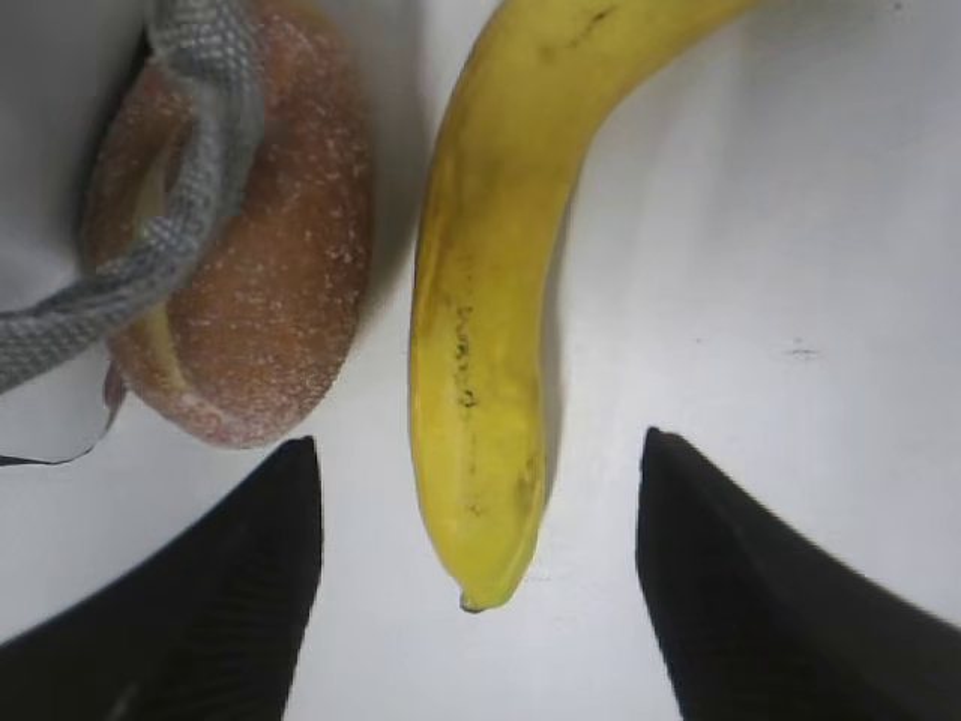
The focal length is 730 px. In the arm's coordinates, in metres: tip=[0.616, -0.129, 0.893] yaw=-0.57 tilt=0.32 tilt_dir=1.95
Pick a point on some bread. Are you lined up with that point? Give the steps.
Bread: at (242, 353)
Going straight down, the gripper lands at: (540, 371)
Error right in the image ≈ -0.068 m
Error up in the image ≈ 0.006 m
Image right, in the arm's axes = (cos(yaw), sin(yaw)) = (cos(-0.57), sin(-0.57)) = (0.842, -0.540)
Image up, in the arm's axes = (-sin(yaw), cos(yaw)) = (0.540, 0.842)
Move = error right · image right + error up · image up = -0.068 · (0.842, -0.540) + 0.006 · (0.540, 0.842) = (-0.054, 0.042) m
Goal = tip + move = (0.616, -0.129) + (-0.054, 0.042) = (0.562, -0.087) m
Length of the move = √((-0.054)² + 0.042²) = 0.068 m
Lined up (within 0.02 m)? 0.068 ≥ 0.02, so no
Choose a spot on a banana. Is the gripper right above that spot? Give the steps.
Banana: at (551, 63)
Going straight down, the gripper lands at: (540, 371)
Error right in the image ≈ 0.001 m
Error up in the image ≈ 0.072 m
Image right, in the arm's axes = (cos(yaw), sin(yaw)) = (cos(-0.57), sin(-0.57)) = (0.842, -0.540)
Image up, in the arm's axes = (-sin(yaw), cos(yaw)) = (0.540, 0.842)
Move = error right · image right + error up · image up = 0.001 · (0.842, -0.540) + 0.072 · (0.540, 0.842) = (0.040, 0.060) m
Goal = tip + move = (0.616, -0.129) + (0.040, 0.060) = (0.656, -0.069) m
Length of the move = √(0.040² + 0.060²) = 0.072 m
Lined up (within 0.02 m)? 0.072 ≥ 0.02, so no
